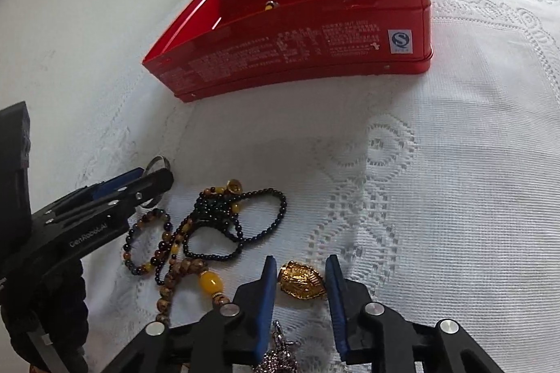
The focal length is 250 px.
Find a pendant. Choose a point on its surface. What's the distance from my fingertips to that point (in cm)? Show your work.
Where the fingertips would meet: at (301, 267), depth ≈ 12.9 cm
Pendant: at (302, 280), depth ≈ 12.2 cm
Ahead = object depth - fingertip depth = 12.2 - 12.9 = -0.7 cm
Right of the fingertips ≈ 0.0 cm
Down from the fingertips ≈ 0.5 cm
Distance = sqrt(ahead^2 + right^2 + down^2) = sqrt((-0.7)^2 + 0.0^2 + 0.5^2) = 0.9 cm
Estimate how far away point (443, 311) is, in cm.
9.7
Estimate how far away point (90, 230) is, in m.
0.099
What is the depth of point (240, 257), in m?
0.146
